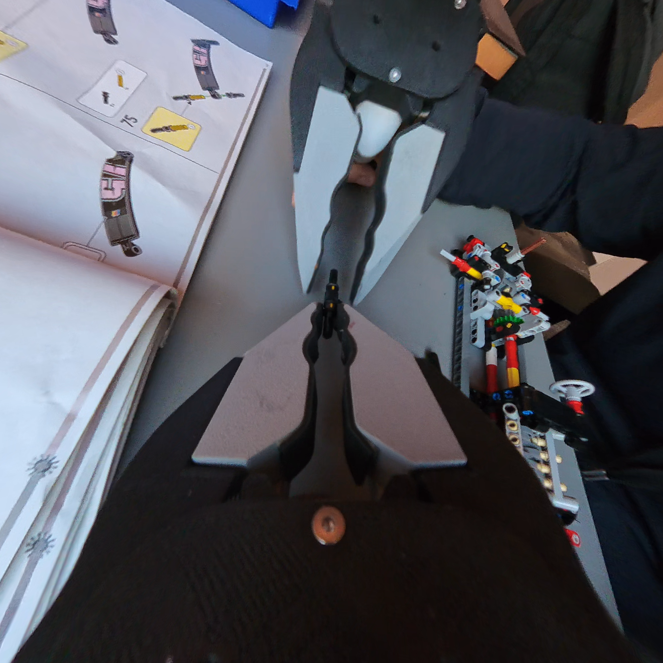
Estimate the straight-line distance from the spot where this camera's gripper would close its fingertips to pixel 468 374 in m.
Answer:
0.12

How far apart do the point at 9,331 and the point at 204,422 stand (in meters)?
0.07

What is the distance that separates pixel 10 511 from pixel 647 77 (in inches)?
58.48

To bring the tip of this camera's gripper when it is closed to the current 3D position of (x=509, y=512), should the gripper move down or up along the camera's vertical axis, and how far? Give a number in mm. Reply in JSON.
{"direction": "down", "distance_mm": 51}

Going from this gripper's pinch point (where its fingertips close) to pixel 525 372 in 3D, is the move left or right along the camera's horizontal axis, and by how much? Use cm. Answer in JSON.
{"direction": "right", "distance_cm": 16.4}

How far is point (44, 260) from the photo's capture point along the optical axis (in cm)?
9.4

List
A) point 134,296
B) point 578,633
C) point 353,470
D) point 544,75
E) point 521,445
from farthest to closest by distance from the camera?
point 544,75
point 521,445
point 353,470
point 134,296
point 578,633

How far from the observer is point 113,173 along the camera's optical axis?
0.491ft

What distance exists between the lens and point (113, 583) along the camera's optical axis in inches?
1.70

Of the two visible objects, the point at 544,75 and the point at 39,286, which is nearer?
the point at 39,286

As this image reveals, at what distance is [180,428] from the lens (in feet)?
0.23

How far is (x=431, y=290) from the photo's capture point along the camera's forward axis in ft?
0.78

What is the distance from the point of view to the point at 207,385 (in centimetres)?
8.4

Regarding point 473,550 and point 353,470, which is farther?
point 353,470

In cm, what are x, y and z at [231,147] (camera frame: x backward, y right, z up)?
(-19.5, -7.0, 12.8)

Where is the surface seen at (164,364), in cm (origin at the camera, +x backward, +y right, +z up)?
(-13.1, -7.9, -1.6)

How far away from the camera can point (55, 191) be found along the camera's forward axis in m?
0.13

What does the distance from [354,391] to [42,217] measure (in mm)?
163

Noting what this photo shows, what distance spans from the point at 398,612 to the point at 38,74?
0.897 ft

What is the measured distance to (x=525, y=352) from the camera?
266mm

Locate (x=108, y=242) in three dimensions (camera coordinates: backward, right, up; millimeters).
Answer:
(-137, -110, 44)

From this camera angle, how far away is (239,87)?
221 mm

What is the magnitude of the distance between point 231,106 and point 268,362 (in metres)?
0.22

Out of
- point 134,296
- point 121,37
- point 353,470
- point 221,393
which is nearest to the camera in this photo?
point 221,393

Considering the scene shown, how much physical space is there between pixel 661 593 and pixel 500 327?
0.23 meters

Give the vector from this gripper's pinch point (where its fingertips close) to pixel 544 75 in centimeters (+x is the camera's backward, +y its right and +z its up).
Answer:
(-66.0, 62.2, 73.2)

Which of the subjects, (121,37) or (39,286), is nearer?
(39,286)
